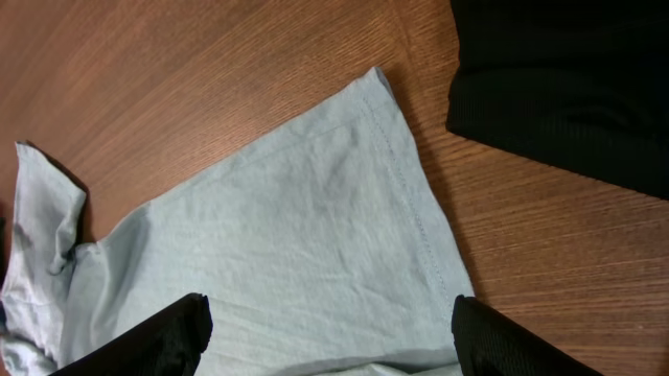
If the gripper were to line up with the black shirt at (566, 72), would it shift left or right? I'd say right.
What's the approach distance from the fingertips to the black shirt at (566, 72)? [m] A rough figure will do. 0.09 m in the pointing direction.
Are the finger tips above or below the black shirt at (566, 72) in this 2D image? The finger tips appear below the black shirt at (566, 72) in the 2D image.
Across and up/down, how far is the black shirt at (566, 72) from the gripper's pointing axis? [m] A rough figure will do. You'd move 0.10 m to the right and 0.06 m up.
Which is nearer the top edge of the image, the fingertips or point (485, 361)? The fingertips are closer to the top edge than point (485, 361).
